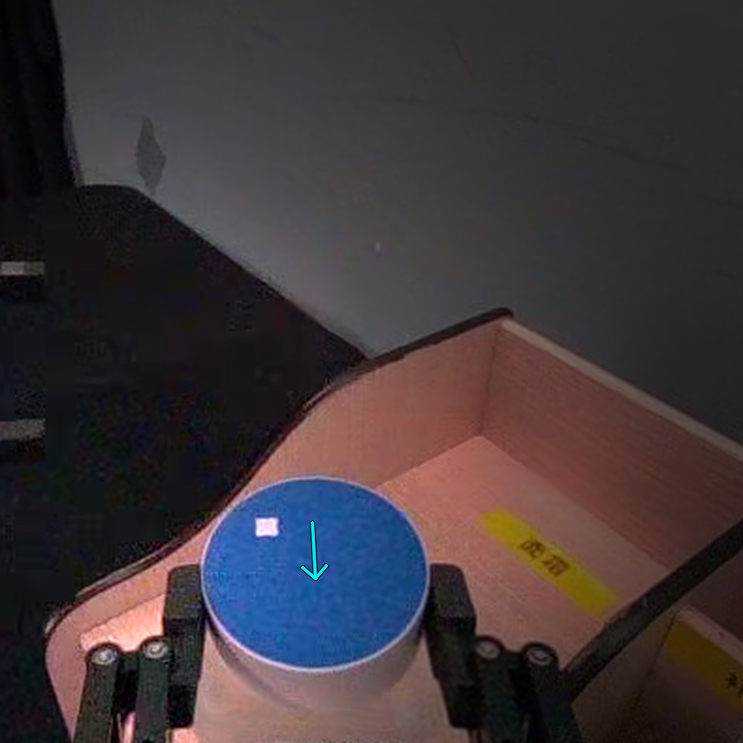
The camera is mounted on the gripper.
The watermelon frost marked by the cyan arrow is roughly 0.04 meters across.
